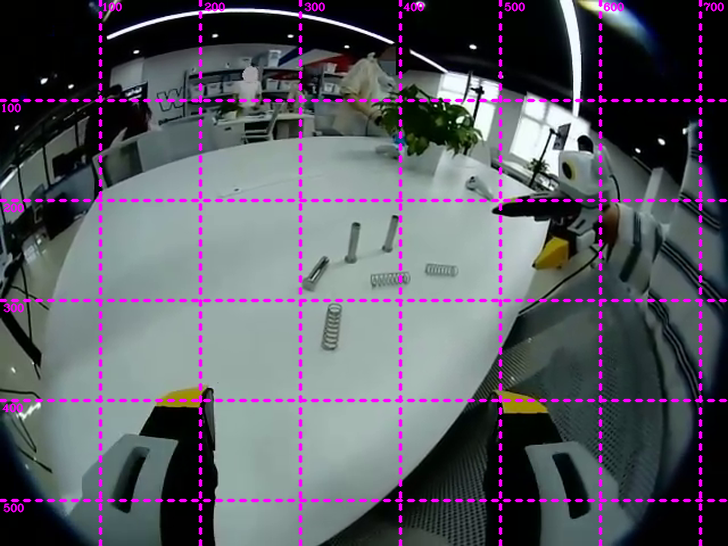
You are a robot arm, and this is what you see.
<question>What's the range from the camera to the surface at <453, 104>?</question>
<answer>61 cm</answer>
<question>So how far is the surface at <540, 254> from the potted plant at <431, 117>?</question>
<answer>69 cm</answer>
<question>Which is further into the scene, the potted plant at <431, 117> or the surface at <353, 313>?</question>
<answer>the potted plant at <431, 117></answer>
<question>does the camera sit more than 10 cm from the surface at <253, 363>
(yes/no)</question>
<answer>yes</answer>
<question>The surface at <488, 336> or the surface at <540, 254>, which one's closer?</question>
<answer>the surface at <540, 254></answer>
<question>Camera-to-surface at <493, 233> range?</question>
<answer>52 cm</answer>
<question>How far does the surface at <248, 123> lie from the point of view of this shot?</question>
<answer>233 cm</answer>
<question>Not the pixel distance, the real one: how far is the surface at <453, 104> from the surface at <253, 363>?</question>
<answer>92 cm</answer>
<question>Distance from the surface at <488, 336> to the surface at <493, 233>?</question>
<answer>35 cm</answer>
